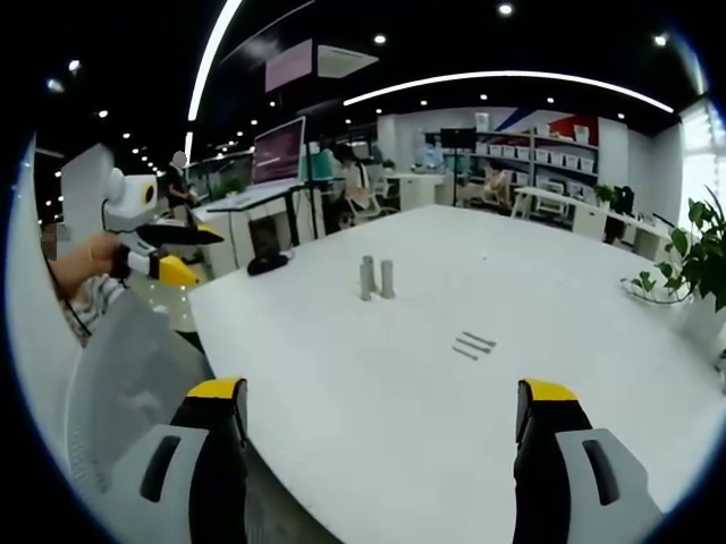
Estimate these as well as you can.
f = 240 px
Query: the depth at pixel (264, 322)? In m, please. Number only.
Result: 0.37
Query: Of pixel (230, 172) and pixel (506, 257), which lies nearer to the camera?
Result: pixel (506, 257)
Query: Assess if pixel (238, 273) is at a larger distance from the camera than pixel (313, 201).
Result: No.
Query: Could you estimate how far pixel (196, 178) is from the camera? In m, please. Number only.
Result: 3.88
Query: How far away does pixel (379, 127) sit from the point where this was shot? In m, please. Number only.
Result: 5.44
